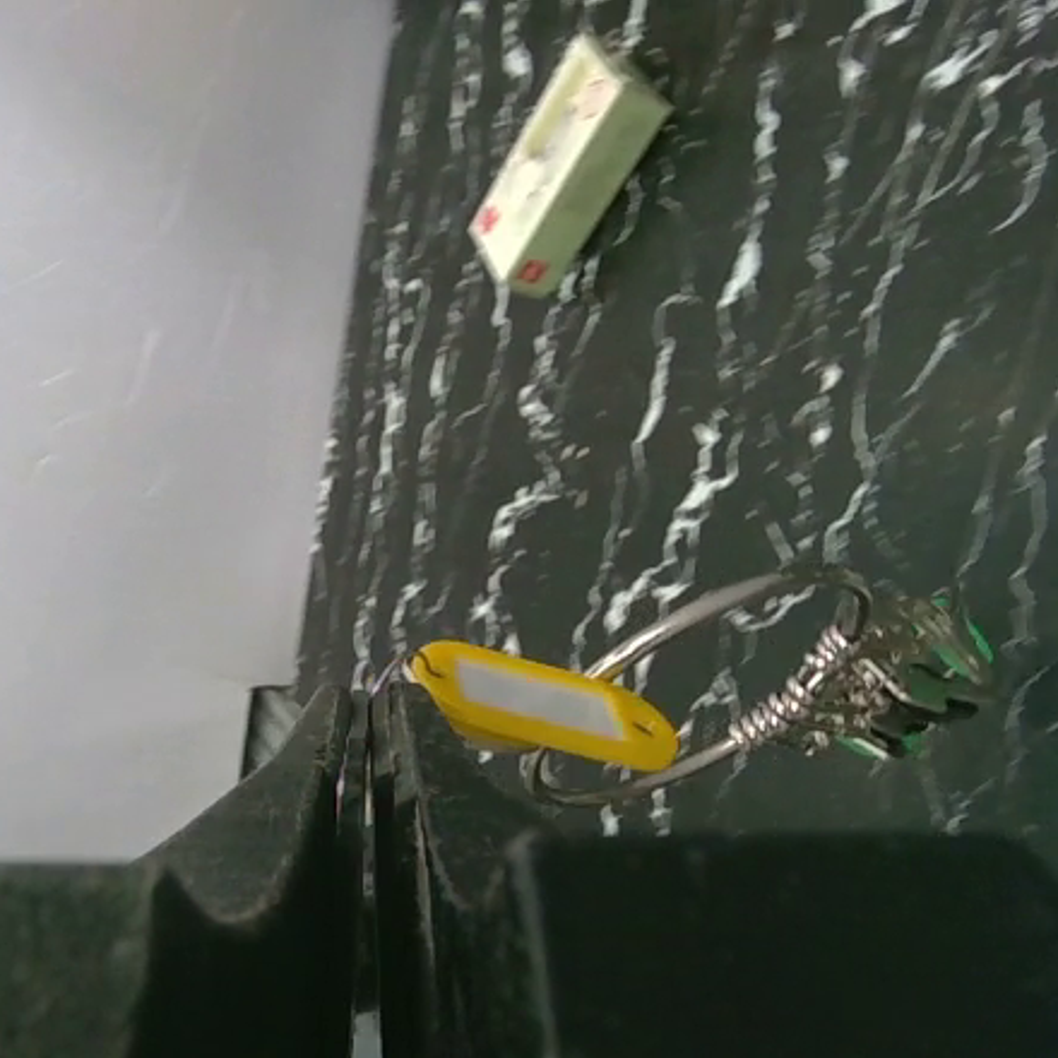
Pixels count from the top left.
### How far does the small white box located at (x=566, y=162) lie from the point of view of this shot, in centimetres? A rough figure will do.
The small white box located at (x=566, y=162) sits 45 cm from the camera.

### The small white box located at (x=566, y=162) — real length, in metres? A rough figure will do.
Lengthwise, the small white box located at (x=566, y=162) comes in at around 0.11 m.

